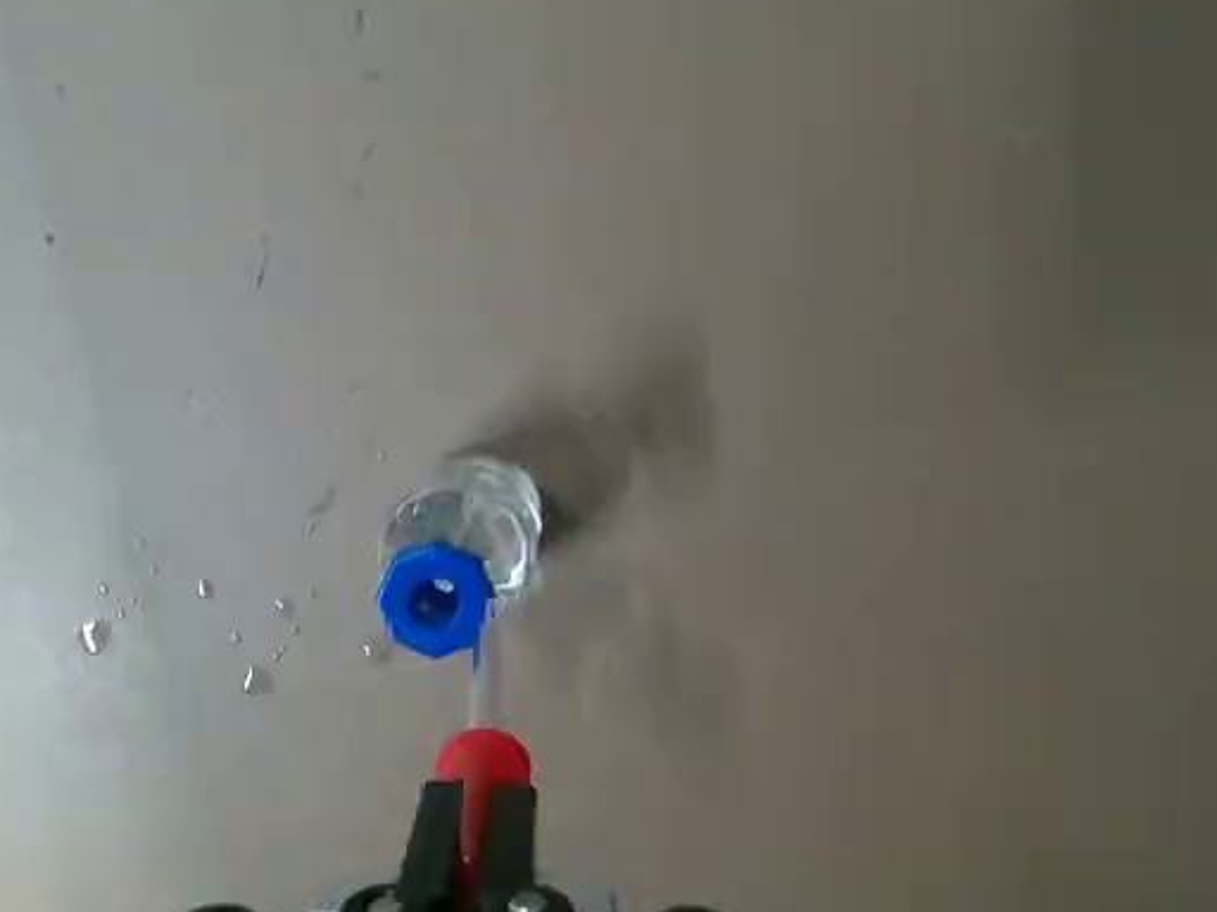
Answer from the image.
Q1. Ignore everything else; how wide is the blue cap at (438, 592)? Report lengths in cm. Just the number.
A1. 3.4

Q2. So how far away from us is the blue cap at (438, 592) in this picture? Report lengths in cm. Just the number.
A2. 29.4

